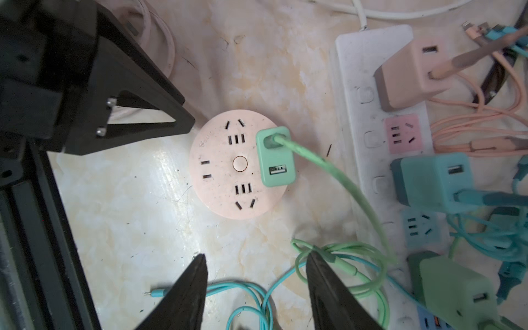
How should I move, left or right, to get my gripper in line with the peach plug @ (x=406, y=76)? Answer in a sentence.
Relative to the gripper, the peach plug @ (x=406, y=76) is on the right.
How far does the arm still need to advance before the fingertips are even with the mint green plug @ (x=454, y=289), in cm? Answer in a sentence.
The approach depth from the fingertips to the mint green plug @ (x=454, y=289) is about 2.1 centimetres.
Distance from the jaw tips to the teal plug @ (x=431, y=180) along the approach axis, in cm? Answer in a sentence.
Looking down the gripper's axis, the fingertips are behind the teal plug @ (x=431, y=180) by 5.7 centimetres.
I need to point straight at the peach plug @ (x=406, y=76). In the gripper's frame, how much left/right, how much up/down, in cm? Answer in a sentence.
Aligning the claw with the peach plug @ (x=406, y=76) in the gripper's own frame takes 11.7 centimetres right and 7.7 centimetres up.
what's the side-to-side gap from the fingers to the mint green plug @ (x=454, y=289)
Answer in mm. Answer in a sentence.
To line the gripper up with the mint green plug @ (x=454, y=289), it needs to move 146 millimetres right.
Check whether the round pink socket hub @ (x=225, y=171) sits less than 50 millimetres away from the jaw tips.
no
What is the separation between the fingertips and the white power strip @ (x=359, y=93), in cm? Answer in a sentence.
The distance separating the white power strip @ (x=359, y=93) from the fingertips is 17.1 centimetres.
